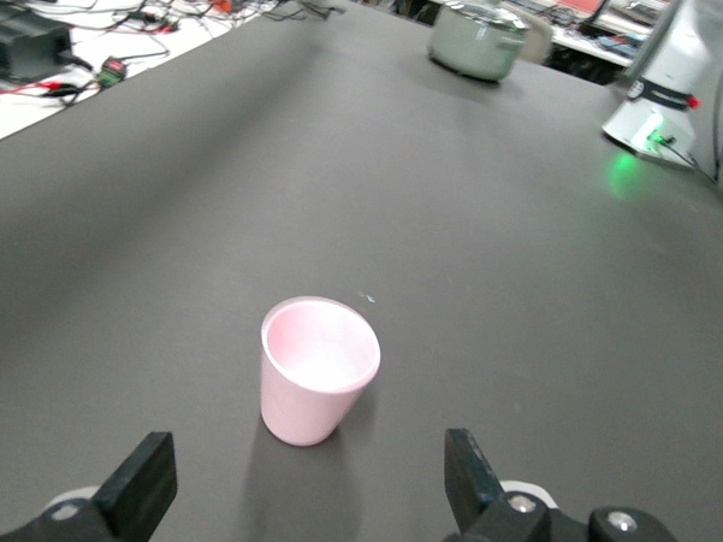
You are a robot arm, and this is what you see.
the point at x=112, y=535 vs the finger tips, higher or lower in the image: lower
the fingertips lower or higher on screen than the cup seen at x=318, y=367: lower
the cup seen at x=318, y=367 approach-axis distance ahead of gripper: 177 mm
